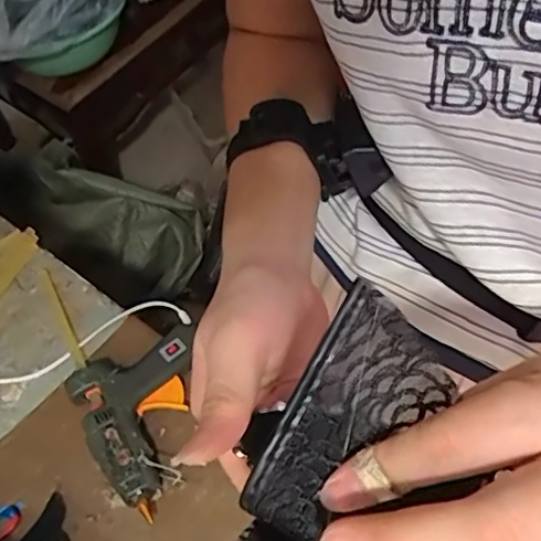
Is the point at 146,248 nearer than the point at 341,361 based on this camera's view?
No

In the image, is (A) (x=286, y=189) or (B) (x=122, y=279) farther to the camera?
(B) (x=122, y=279)

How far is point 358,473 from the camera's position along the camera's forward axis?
0.20 meters

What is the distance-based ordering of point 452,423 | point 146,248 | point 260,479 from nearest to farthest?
point 452,423, point 260,479, point 146,248

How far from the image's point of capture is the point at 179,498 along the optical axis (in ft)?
2.02

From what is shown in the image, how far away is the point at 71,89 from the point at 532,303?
1.15 m

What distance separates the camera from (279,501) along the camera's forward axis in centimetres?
21.0

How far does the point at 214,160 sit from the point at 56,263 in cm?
91.7

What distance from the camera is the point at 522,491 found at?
0.16 metres

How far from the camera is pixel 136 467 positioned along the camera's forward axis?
59.8cm

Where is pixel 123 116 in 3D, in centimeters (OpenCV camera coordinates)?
(-35.2, -36.6, 148.2)

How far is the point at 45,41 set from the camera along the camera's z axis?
3.758ft

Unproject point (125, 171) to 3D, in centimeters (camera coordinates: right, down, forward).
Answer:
(-41.6, -28.2, 177.3)

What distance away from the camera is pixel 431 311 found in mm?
408

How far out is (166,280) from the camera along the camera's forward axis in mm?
1345

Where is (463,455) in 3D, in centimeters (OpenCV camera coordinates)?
(5.6, 5.4, 18.2)

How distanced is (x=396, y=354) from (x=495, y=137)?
0.430ft

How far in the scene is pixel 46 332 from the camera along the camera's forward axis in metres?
0.74

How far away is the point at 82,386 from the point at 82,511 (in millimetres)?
127

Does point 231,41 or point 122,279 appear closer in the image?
point 231,41

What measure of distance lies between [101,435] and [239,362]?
1.345ft

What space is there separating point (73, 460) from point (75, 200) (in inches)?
32.61

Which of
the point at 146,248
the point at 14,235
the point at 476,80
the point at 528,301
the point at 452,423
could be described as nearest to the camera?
the point at 452,423
